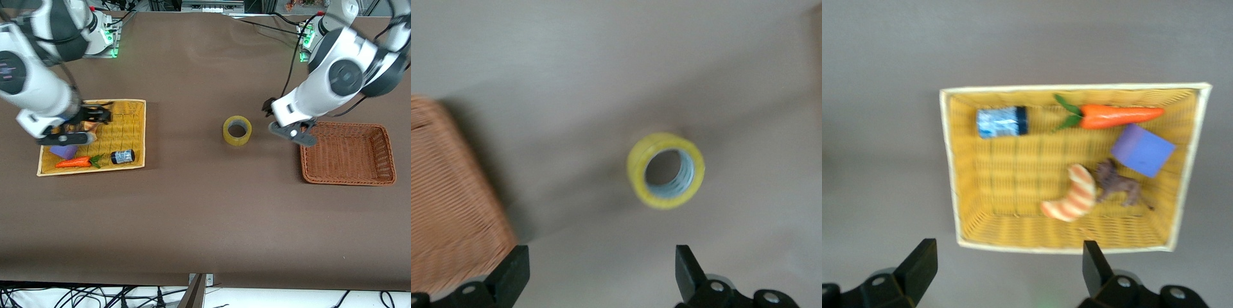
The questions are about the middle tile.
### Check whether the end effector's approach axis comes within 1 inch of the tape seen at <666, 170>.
No

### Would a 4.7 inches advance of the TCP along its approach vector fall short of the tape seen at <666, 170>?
Yes

